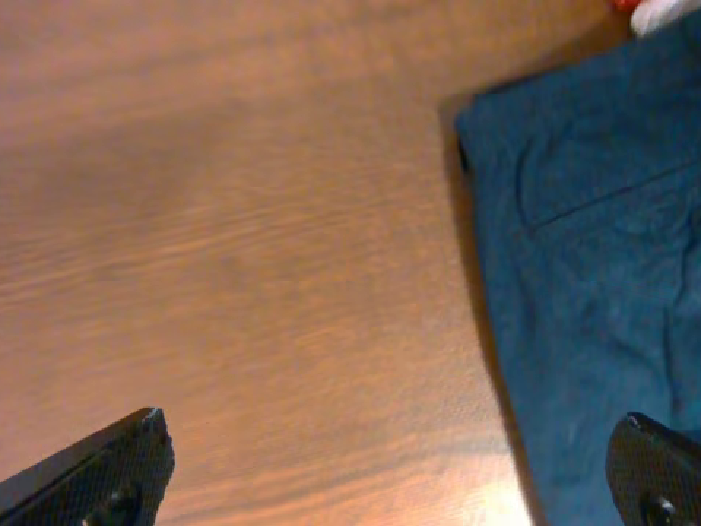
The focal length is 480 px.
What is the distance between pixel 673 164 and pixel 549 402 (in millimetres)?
175

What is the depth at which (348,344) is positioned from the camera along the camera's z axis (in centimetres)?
30.5

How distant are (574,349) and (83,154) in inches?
13.38

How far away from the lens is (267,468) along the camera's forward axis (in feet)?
0.958

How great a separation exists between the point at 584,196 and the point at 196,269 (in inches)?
10.02

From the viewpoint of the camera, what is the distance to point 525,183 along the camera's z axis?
0.980 feet

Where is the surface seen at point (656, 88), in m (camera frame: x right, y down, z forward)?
(0.207, -0.118, 0.302)

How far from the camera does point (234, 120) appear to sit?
1.080 feet

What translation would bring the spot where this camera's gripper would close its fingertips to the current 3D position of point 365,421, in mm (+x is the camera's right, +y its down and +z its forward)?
(3, 65, 202)

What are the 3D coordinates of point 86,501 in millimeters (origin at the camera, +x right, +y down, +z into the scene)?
(-39, 36, 74)

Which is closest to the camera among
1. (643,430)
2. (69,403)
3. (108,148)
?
(643,430)

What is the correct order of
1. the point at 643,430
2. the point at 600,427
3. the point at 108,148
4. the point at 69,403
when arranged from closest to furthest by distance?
the point at 643,430 → the point at 600,427 → the point at 69,403 → the point at 108,148

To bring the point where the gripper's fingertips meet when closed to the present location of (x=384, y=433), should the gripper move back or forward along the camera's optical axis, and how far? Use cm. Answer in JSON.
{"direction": "forward", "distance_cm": 20.1}

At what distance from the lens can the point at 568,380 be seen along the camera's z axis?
0.922 feet

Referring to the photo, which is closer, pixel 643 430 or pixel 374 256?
pixel 643 430

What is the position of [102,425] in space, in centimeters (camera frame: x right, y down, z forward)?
(-14.8, 9.8, 29.6)

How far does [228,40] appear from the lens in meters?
0.339

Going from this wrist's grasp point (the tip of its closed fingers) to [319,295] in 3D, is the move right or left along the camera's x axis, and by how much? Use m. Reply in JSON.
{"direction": "left", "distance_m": 0.027}

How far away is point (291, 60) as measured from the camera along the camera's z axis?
1.106 ft

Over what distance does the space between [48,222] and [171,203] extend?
3.01 inches

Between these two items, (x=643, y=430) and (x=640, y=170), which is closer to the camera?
(x=643, y=430)

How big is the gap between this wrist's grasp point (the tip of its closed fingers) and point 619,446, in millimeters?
45

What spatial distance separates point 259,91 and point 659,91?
273mm

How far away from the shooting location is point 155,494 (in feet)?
0.308

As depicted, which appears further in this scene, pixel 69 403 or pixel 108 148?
pixel 108 148

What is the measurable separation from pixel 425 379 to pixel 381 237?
97 mm

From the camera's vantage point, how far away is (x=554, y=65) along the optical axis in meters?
0.341
